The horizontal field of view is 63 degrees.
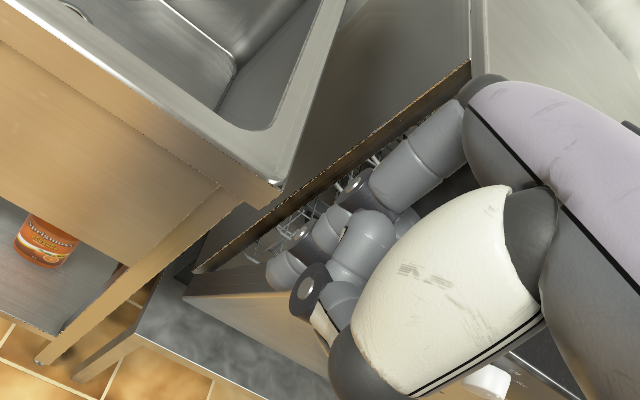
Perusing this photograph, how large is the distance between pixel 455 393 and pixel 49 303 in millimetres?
788

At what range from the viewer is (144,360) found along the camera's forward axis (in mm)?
1275

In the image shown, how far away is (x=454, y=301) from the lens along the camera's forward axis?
0.079 m

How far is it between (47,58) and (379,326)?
1.584 ft

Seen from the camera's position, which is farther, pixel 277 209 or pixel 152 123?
pixel 277 209

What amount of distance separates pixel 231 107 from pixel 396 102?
33.8 cm

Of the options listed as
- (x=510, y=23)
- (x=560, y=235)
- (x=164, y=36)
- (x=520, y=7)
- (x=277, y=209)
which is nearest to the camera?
(x=560, y=235)

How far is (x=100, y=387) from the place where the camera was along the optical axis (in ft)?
3.887

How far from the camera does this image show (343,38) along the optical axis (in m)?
0.974

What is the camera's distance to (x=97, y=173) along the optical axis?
58.3cm

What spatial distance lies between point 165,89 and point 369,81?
12.24 inches

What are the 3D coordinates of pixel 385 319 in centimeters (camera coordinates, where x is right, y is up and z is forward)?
(1.1, -2.0, 8.6)

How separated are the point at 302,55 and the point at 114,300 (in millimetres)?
491

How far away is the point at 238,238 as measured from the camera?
801 mm

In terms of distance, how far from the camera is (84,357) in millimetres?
1192

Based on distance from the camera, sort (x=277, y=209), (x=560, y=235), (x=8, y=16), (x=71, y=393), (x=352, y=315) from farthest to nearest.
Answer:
(x=71, y=393) → (x=277, y=209) → (x=8, y=16) → (x=352, y=315) → (x=560, y=235)

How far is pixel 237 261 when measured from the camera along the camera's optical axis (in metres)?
0.939

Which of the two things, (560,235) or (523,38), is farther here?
(523,38)

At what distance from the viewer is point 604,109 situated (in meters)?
0.681

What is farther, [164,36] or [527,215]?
[164,36]

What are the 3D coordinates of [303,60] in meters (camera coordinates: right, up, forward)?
(-0.021, 0.180, 0.671)

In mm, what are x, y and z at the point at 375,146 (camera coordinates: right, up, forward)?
(66, 63, 615)

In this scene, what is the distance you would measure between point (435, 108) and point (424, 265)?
504 mm
